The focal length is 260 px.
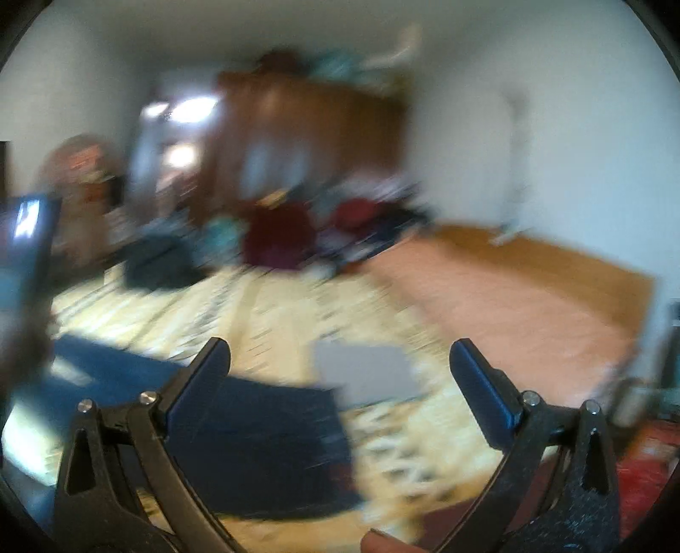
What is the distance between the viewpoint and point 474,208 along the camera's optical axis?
57.53 inches

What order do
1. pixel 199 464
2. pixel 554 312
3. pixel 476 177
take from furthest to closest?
pixel 476 177
pixel 554 312
pixel 199 464

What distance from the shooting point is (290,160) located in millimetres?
2367

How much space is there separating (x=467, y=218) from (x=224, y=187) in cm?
216.1

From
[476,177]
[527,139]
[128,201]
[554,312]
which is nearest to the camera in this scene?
[554,312]

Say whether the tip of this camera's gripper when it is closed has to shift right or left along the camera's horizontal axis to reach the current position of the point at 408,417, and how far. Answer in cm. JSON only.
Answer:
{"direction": "right", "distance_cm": 19.9}

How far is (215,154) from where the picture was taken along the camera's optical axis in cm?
224.1

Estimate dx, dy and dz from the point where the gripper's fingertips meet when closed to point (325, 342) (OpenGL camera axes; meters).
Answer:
(-0.038, -0.239, -0.858)

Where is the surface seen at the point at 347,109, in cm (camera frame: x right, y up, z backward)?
(13.0, 168.6, -235.1)

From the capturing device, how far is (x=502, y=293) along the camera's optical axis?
93.7 cm

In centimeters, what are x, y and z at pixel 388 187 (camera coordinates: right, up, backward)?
(45.0, 71.1, -210.3)

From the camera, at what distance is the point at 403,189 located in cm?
207.9

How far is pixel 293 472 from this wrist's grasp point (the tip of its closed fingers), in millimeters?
439

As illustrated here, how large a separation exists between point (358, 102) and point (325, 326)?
2378 mm

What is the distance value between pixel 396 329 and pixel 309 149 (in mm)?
1964

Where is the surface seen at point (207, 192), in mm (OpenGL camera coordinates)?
(-1268, 790, -2301)

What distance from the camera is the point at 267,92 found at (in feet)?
7.231

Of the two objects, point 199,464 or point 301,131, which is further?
point 301,131

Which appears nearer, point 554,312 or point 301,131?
point 554,312

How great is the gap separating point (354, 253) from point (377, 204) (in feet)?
1.443

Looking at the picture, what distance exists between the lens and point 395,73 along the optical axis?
232.1 cm

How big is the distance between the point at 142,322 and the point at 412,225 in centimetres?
177.1

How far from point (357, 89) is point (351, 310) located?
2.358 metres

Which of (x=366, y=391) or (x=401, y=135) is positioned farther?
(x=401, y=135)

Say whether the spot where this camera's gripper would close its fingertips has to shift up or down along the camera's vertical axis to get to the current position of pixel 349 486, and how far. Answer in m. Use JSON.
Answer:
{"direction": "down", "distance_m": 0.378}

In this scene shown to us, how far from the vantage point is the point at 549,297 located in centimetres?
77.4

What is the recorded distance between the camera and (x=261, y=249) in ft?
6.195
